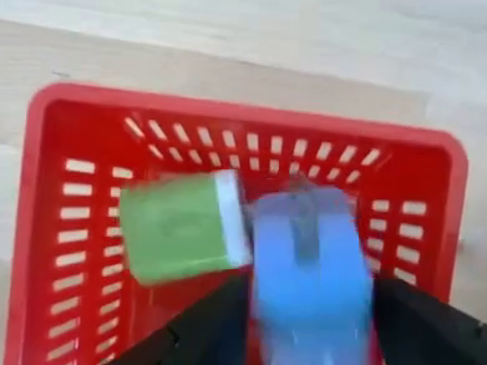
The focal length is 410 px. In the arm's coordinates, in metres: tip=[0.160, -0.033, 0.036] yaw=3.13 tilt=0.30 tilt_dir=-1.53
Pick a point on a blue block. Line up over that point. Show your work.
Blue block: pixel (309, 274)
Where the gripper would land: (317, 291)
Gap right in the image ≈ -0.003 m
Gap up in the image ≈ 0.005 m
Image right, in the arm's axes = (cos(yaw), sin(yaw)) = (cos(3.13), sin(3.13)) = (-1.000, 0.012)
Image up, in the arm's axes = (-sin(yaw), cos(yaw)) = (-0.012, -1.000)
Move = gap right × image right + gap up × image up = -0.003 × (-1.000, 0.012) + 0.005 × (-0.012, -1.000) = (0.003, -0.005) m
Goal = tip + move = (0.160, -0.033) + (0.003, -0.005) = (0.163, -0.038) m
Length of the move = √(0.003² + (-0.005)²) = 0.006 m
Already lined up (within 0.02 m)? 0.006 < 0.02, so yes
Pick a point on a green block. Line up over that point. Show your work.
Green block: pixel (179, 227)
Where the gripper would land: (317, 291)
Gap right in the image ≈ -0.041 m
Gap up in the image ≈ 0.016 m
Image right, in the arm's axes = (cos(yaw), sin(yaw)) = (cos(3.13), sin(3.13)) = (-1.000, 0.012)
Image up, in the arm's axes = (-sin(yaw), cos(yaw)) = (-0.012, -1.000)
Move = gap right × image right + gap up × image up = -0.041 × (-1.000, 0.012) + 0.016 × (-0.012, -1.000) = (0.041, -0.016) m
Goal = tip + move = (0.160, -0.033) + (0.041, -0.016) = (0.201, -0.049) m
Length of the move = √(0.041² + (-0.016)²) = 0.044 m
Already lined up (within 0.02 m)? 0.044 ≥ 0.02, so no
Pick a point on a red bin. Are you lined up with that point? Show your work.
Red bin: pixel (67, 187)
Where the gripper would land: (317, 291)
Gap right in the image ≈ -0.071 m
Gap up in the image ≈ 0.028 m
Image right, in the arm's axes = (cos(yaw), sin(yaw)) = (cos(3.13), sin(3.13)) = (-1.000, 0.012)
Image up, in the arm's axes = (-sin(yaw), cos(yaw)) = (-0.012, -1.000)
Move = gap right × image right + gap up × image up = -0.071 × (-1.000, 0.012) + 0.028 × (-0.012, -1.000) = (0.071, -0.029) m
Goal = tip + move = (0.160, -0.033) + (0.071, -0.029) = (0.231, -0.062) m
Length of the move = √(0.071² + (-0.029)²) = 0.077 m
Lined up (within 0.02 m)? 0.077 ≥ 0.02, so no
